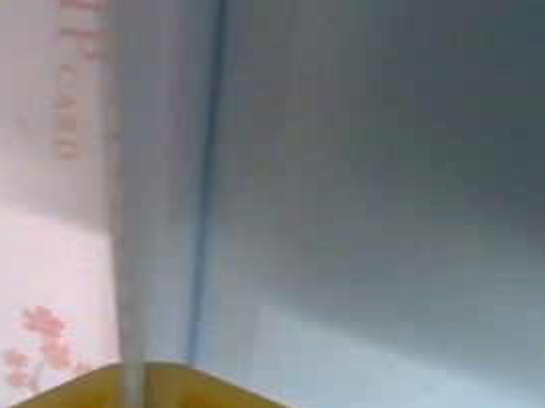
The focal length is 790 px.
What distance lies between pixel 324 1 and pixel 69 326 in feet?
0.216

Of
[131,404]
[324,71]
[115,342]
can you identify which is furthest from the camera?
[115,342]

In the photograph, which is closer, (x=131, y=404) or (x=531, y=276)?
(x=131, y=404)

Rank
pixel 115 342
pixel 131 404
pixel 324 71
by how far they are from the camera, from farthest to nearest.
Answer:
pixel 115 342
pixel 324 71
pixel 131 404

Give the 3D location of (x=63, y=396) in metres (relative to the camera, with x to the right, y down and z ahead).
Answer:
(-0.021, 0.020, 0.081)

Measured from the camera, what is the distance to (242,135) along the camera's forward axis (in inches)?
4.39

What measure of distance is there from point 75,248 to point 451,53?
61 mm

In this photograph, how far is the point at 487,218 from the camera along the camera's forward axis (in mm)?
115

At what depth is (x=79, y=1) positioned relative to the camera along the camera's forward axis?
0.102 meters

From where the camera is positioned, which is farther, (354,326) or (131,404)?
(354,326)

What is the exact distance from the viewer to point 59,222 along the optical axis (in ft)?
0.388

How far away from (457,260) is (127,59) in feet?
0.177

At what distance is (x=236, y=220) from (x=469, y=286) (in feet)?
0.112

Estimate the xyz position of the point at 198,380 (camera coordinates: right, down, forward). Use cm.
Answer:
(-0.8, 1.9, 8.7)

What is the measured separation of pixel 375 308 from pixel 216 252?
2.5cm

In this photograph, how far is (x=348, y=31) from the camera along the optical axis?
0.341 feet

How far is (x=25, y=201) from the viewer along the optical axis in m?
0.117

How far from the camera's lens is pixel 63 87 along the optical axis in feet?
0.353

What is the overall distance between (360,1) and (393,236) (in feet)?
0.112

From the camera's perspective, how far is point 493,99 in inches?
4.21

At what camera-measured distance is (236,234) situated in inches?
4.68

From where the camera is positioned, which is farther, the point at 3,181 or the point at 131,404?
the point at 3,181

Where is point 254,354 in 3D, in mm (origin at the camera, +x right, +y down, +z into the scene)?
(-3, 23, 129)
